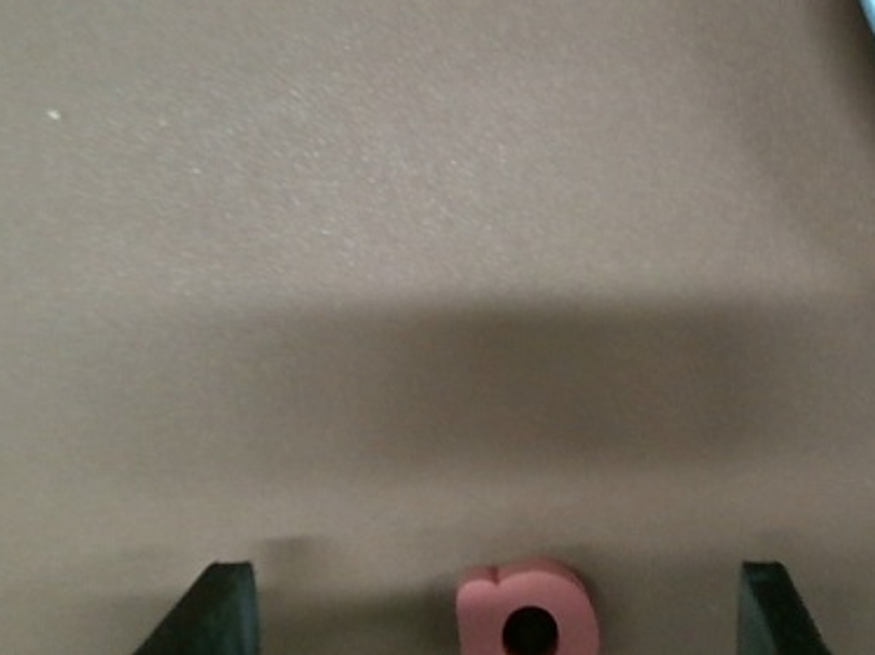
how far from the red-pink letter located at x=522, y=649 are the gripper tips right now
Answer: 13 millimeters.
